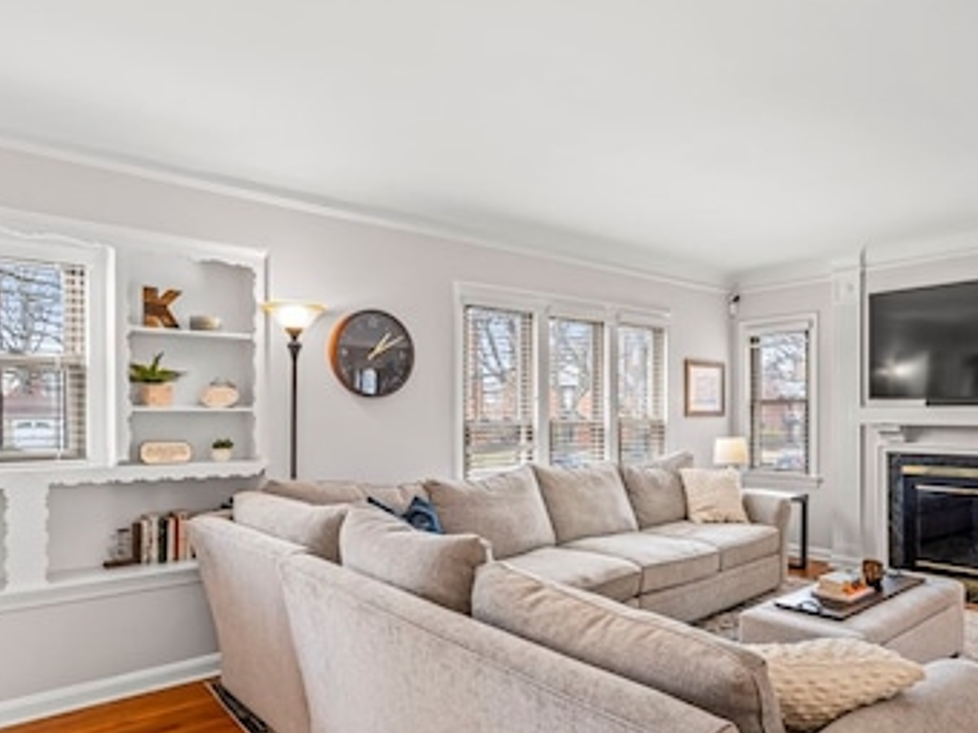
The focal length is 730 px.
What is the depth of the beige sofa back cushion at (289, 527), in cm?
265.9
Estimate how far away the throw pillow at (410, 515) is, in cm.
368.2
